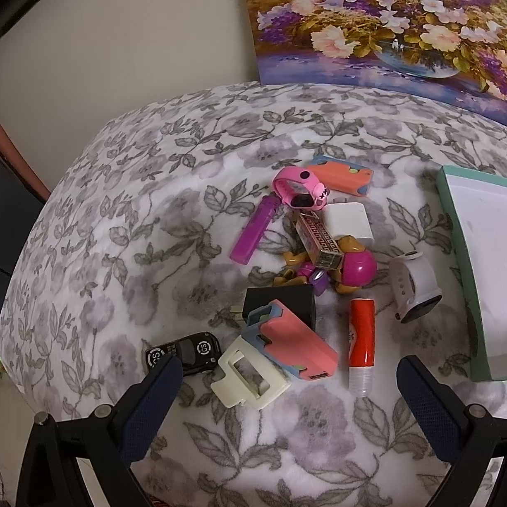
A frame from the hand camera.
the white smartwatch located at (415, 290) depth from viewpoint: 16.0 centimeters
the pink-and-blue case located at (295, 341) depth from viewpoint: 15.8 centimeters
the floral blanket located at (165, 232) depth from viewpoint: 27.0 centimeters
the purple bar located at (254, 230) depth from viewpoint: 24.3 centimeters
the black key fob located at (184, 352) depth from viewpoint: 19.4 centimeters
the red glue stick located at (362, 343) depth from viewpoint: 17.7 centimeters
